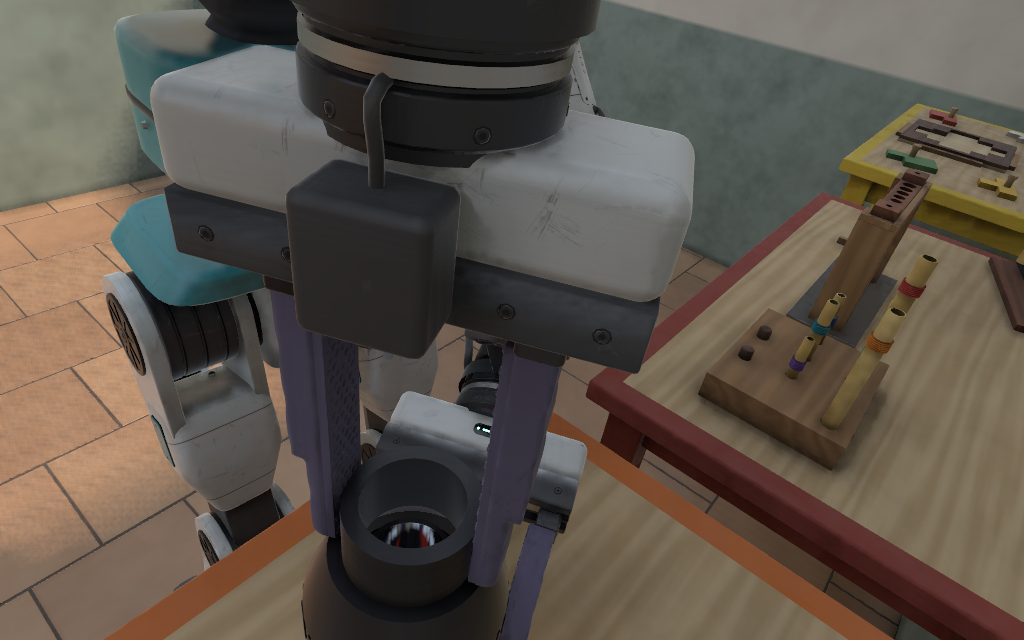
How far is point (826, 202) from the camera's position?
1290 millimetres

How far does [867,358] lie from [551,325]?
570 millimetres

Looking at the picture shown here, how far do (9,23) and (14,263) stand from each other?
788 millimetres

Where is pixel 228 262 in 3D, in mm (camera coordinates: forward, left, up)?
(165, 76, 15)

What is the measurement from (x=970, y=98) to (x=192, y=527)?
2450 mm

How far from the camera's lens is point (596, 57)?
2628 mm

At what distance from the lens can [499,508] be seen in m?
0.210

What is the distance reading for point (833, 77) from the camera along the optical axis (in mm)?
2095

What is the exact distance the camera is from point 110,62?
7.481ft

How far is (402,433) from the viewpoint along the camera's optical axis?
15.54 inches

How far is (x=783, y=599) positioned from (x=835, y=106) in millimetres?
2089

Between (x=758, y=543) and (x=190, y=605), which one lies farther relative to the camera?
(x=758, y=543)

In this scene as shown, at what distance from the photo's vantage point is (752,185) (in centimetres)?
241.3

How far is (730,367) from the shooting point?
0.725m

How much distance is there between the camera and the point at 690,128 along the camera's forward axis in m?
2.484

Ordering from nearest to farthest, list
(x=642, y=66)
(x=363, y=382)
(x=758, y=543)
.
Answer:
(x=363, y=382)
(x=758, y=543)
(x=642, y=66)

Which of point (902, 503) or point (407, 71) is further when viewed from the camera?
point (902, 503)

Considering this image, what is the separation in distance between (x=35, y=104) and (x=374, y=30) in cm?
273.0

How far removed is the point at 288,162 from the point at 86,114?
2751 millimetres

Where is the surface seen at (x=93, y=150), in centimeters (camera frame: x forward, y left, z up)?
(237.3, 161.8, 65.5)

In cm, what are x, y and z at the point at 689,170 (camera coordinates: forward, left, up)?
(14.2, -4.1, 3.5)

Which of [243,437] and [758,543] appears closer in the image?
[243,437]

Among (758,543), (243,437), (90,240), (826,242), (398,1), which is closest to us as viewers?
(398,1)
